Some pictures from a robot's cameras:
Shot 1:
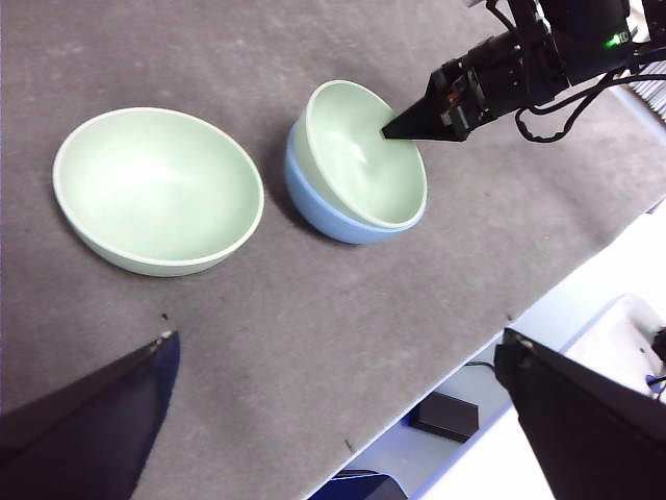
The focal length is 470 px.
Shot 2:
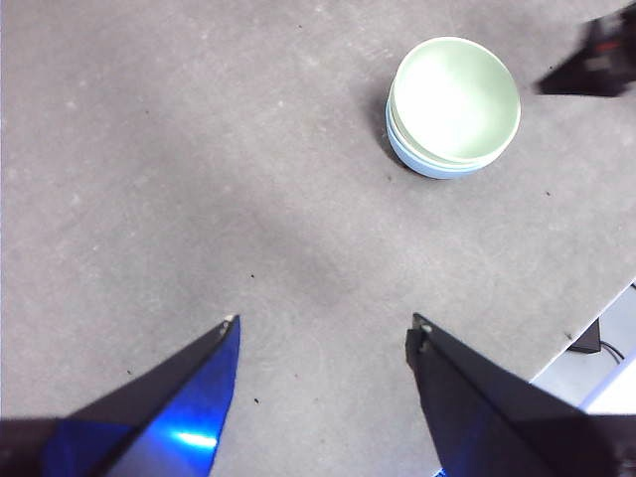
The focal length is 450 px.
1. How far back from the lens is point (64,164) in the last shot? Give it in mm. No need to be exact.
511
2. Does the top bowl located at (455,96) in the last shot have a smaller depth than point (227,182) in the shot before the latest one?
no
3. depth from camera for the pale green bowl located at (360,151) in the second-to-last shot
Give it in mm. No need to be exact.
467
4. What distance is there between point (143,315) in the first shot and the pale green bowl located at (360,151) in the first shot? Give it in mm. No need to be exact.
252
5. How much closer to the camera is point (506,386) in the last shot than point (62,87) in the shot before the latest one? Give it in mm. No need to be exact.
315
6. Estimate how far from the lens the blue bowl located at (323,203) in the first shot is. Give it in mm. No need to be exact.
367
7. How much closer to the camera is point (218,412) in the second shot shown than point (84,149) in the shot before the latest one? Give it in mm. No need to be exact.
218
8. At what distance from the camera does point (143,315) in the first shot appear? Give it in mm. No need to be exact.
331
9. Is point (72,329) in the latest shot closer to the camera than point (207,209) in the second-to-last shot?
no
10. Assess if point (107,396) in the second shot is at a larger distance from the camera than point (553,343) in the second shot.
no
